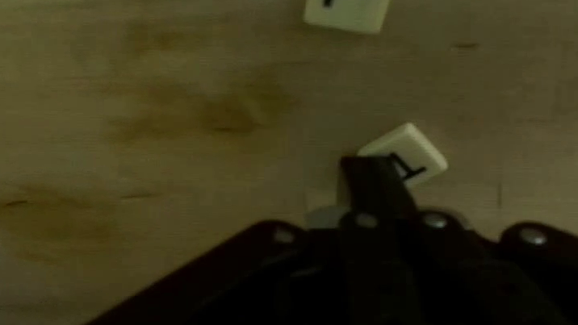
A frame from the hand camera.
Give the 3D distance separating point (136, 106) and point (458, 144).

0.094 metres

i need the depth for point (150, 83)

0.166 metres

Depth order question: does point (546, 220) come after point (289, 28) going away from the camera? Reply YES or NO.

YES

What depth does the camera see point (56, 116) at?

0.178 metres

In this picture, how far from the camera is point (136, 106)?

0.172 metres

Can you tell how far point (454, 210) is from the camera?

0.188 metres

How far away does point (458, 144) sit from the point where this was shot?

0.171 metres

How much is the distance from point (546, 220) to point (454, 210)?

0.027 metres

